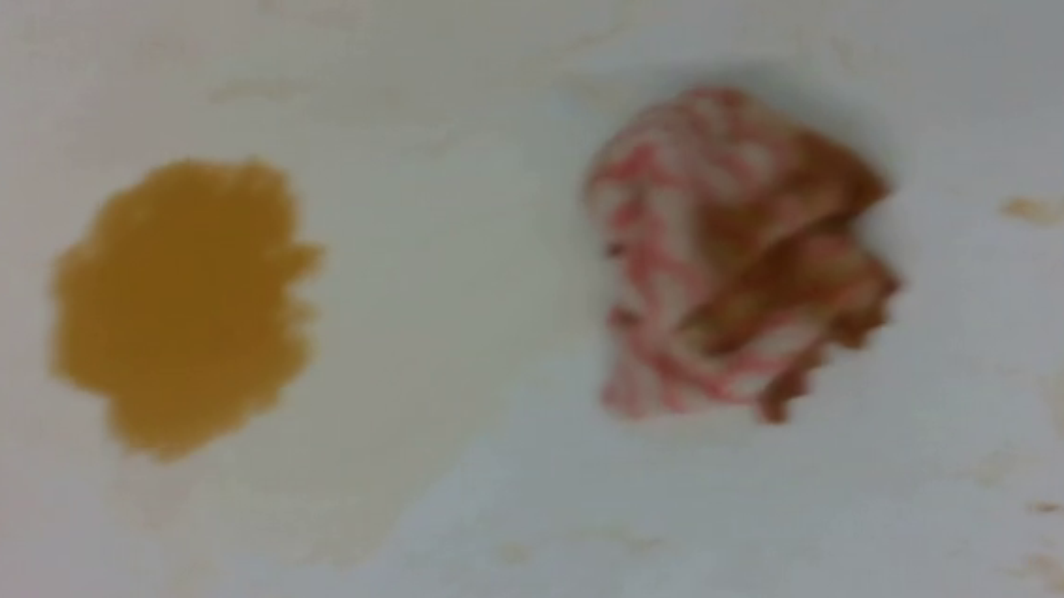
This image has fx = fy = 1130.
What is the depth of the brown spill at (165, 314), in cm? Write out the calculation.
Real size ≈ 12.2 cm
Opposite edges: (54, 370), (305, 244)
Size in the image = √((305 - 54)² + (370 - 244)²) = 281 px
Depth = focal length · real size / size in the image = 1130 · 12.2 / 281 = 49.1 cm
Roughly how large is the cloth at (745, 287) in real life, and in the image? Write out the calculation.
Real size ≈ 11.4 cm
Opposite edges: (727, 90), (757, 406)
Size in the image = √((757 - 727)² + (406 - 90)²) = 317 px
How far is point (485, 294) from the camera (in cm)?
42.9
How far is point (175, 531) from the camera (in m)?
0.447
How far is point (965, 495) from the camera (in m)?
0.362
